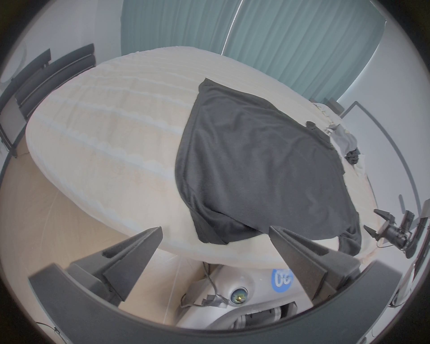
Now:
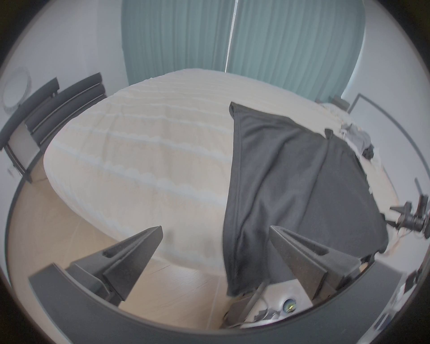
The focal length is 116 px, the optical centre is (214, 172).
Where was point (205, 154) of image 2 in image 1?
[148, 123]
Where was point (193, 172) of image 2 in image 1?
[130, 138]
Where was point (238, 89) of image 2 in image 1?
[221, 70]
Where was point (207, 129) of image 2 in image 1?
[163, 101]
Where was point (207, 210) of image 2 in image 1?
[129, 174]
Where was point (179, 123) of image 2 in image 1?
[139, 94]
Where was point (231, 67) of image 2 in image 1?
[228, 51]
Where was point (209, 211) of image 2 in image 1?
[131, 175]
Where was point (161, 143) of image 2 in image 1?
[114, 112]
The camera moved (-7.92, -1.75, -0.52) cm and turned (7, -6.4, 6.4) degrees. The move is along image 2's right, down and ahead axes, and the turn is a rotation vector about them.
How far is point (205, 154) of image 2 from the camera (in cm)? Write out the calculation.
Match in image 1: (148, 123)
Lens distortion: too large to triangulate
Depth by eye ~ 19.1 cm
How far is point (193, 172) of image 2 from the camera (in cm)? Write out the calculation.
Match in image 1: (130, 138)
Lens distortion: too large to triangulate
Depth by eye ~ 16.6 cm
